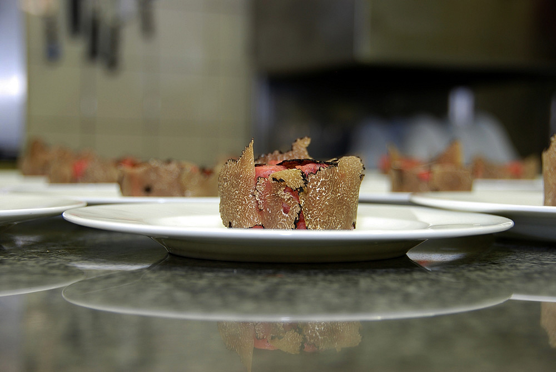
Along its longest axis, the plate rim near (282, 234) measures 26.5 cm.
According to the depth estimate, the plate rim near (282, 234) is 50.9 cm from the camera.
